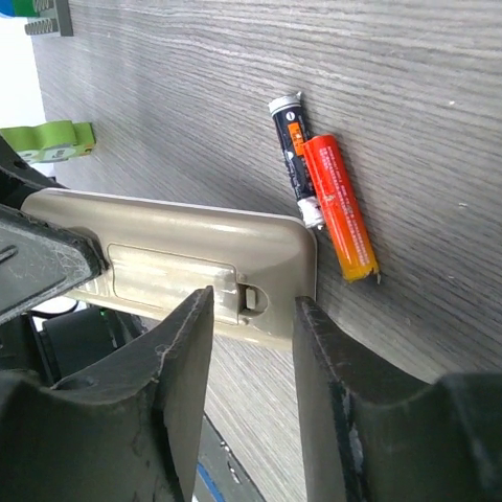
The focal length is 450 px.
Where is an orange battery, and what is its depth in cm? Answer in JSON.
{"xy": [326, 167], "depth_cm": 13.1}
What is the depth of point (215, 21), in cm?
17.5
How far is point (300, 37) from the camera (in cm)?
13.8
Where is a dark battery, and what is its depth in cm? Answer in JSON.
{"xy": [286, 107], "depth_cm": 14.0}
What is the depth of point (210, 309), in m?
0.150
